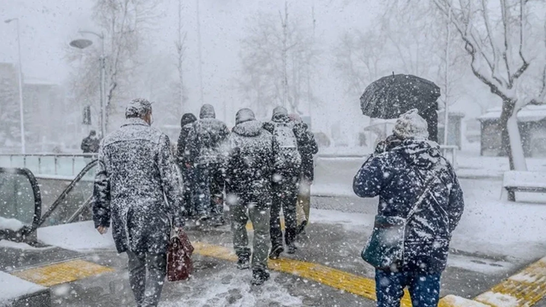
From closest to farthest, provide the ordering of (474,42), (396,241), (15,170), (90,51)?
(396,241)
(15,170)
(474,42)
(90,51)

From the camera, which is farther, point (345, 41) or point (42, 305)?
point (345, 41)

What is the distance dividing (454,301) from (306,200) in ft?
8.71

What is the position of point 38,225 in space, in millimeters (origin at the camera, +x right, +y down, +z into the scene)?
(-3527, 1088, 6277)

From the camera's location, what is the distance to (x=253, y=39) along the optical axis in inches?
1494

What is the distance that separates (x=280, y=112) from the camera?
214 inches

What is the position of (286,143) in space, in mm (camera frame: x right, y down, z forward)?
(170, -132, 5285)

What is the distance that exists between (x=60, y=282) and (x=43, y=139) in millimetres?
60099

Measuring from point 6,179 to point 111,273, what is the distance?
4531mm

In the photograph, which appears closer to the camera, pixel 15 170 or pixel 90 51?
pixel 15 170

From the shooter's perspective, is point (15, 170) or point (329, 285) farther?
point (15, 170)

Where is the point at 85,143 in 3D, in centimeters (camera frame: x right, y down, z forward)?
(-700, -37, 1554)

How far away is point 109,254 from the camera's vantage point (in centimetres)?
574

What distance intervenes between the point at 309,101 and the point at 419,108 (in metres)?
35.2

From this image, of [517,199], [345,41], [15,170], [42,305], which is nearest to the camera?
[42,305]

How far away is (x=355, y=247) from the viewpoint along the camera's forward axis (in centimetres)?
593

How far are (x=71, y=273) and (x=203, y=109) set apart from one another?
3.21 metres

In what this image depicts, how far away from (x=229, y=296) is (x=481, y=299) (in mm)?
2432

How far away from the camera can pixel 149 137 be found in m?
3.32

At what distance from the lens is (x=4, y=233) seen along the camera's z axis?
6.03m

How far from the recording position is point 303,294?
413 cm

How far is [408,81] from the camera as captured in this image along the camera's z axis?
6477mm

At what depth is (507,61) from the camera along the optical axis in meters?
13.2
